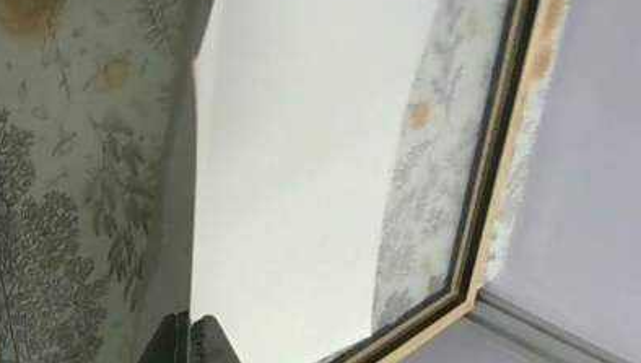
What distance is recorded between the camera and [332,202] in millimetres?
429

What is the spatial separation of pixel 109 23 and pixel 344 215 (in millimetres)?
216

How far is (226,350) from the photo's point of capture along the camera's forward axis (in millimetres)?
114

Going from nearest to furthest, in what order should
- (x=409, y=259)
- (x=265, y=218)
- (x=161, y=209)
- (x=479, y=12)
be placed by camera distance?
(x=161, y=209) < (x=265, y=218) < (x=479, y=12) < (x=409, y=259)

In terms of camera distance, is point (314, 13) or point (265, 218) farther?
point (265, 218)

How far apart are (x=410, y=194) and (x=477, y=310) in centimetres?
26.2

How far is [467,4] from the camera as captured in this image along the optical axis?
18.73 inches

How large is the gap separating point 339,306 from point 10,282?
26.1cm

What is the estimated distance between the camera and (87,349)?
323 mm

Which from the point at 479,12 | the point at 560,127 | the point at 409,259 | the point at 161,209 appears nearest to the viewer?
the point at 161,209

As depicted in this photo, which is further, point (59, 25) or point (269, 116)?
point (269, 116)

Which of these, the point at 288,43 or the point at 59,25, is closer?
the point at 59,25

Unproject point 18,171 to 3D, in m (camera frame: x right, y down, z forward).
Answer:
(-0.119, -0.004, 0.263)

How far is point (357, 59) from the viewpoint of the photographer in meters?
0.39

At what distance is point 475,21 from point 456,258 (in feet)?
0.66

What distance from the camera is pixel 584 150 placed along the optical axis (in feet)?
2.09

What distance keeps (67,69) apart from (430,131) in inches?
11.39

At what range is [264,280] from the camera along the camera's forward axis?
393 millimetres

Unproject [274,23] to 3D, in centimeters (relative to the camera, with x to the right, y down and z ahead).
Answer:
(-2.2, -6.9, 31.8)

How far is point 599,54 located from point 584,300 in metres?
0.22

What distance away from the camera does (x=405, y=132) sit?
476 millimetres

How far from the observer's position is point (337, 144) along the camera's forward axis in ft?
1.33

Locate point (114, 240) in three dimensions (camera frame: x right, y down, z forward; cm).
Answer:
(-9.5, 2.7, 31.4)
